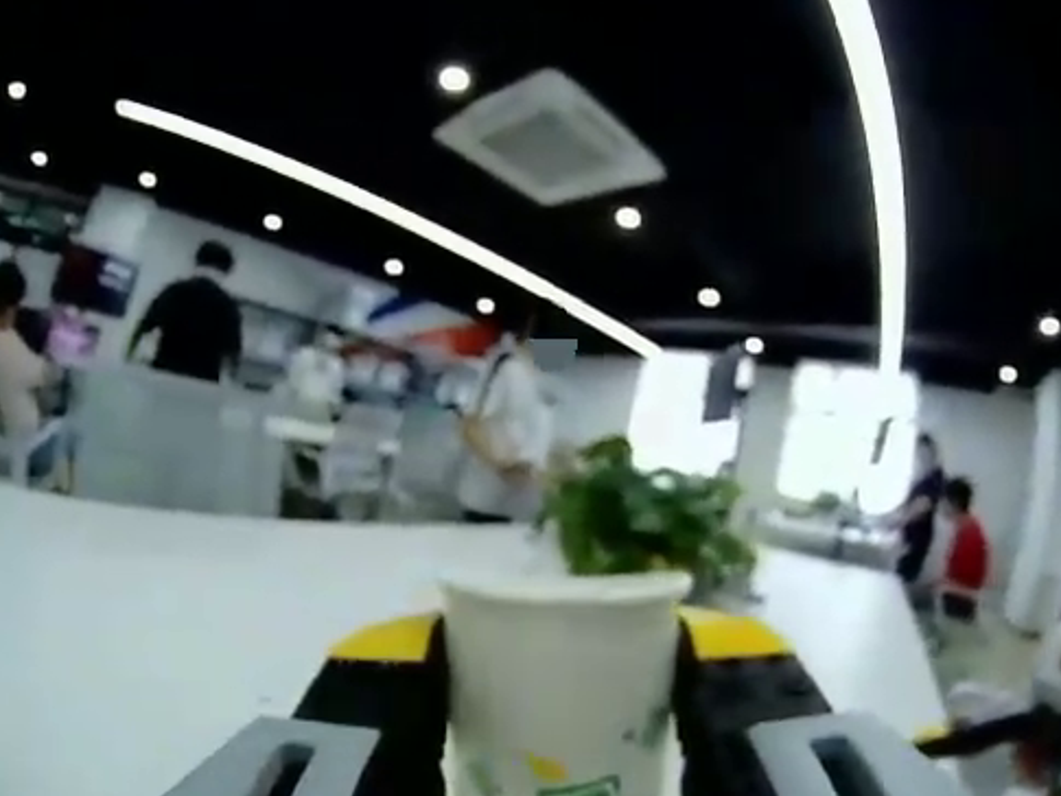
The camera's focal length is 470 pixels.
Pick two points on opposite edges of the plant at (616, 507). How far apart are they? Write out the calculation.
Real size ≈ 34.1 cm
Edge pixels: (547, 495), (743, 530)
Size in pixels = sqrt((743 - 547)^2 + (530 - 495)^2) = 199 px
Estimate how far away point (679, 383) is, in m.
5.584
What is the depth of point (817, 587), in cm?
115.6
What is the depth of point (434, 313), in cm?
572.7
